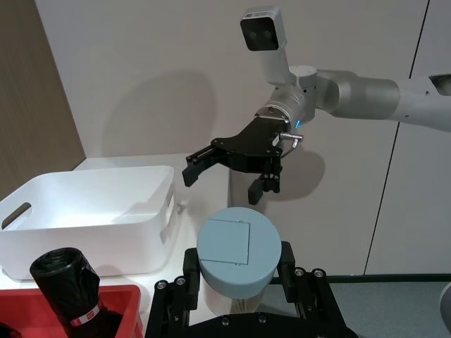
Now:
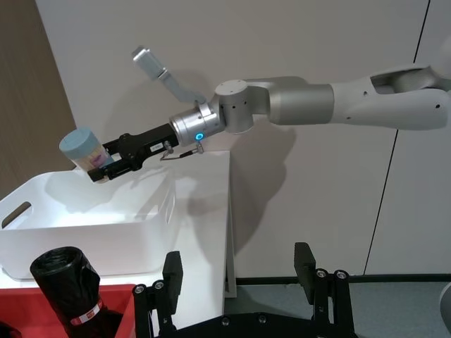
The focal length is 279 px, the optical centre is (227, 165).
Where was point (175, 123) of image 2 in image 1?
moved
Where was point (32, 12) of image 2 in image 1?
[32, 13]
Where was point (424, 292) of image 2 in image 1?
[424, 292]
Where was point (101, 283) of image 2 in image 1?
[101, 284]
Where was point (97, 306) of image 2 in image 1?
[97, 307]
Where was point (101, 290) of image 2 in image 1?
[101, 291]
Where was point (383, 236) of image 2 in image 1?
[383, 237]
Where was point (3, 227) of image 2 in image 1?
[3, 228]
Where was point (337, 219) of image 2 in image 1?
[336, 219]
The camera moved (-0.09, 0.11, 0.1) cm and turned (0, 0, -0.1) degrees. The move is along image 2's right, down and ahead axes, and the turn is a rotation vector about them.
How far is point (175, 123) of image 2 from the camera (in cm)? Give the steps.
In image 1: it moved, so can't triangulate
Depth by eye ≈ 45.8 cm
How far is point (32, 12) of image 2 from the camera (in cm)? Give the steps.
In image 1: (32, 13)
Lens distortion: small
With the camera's turn undone = (32, 13) rotated by (0, 0, 0.1) degrees = (32, 13)
Shift in y = 13 − 12 = 1 px, too small to triangulate
Depth by eye ≈ 69.8 cm
